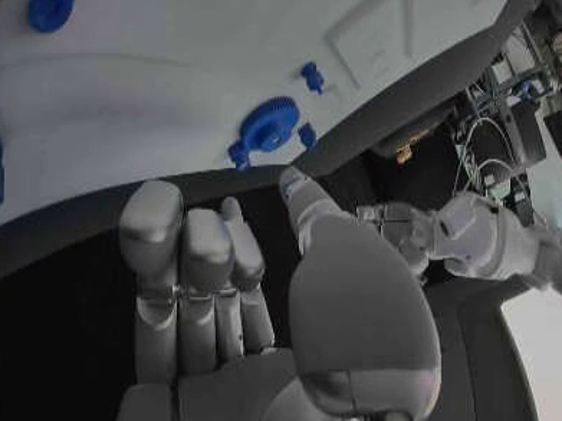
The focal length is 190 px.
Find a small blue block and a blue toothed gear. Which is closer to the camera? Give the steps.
Small blue block: pixel (306, 135), depth ≈ 22.3 cm
Blue toothed gear: pixel (270, 125), depth ≈ 16.5 cm
Depths: 16.5 < 22.3
Answer: blue toothed gear
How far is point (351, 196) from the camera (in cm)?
176.7
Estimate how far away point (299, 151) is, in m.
0.307
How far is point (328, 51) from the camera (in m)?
0.117
